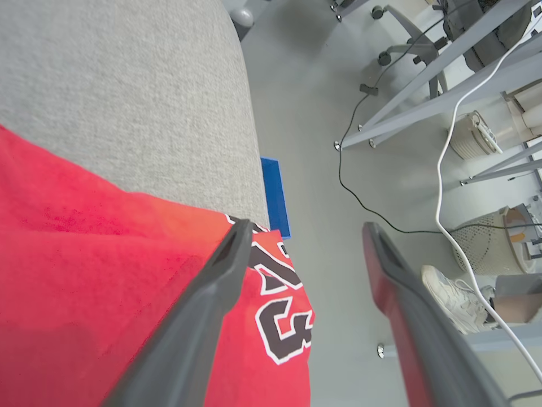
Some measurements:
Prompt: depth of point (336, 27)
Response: 131.6cm

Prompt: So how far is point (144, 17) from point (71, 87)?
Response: 8.7cm

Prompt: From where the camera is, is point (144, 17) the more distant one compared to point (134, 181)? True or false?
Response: true

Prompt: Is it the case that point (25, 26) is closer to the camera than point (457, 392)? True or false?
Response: false

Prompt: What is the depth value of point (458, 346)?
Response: 5.7cm

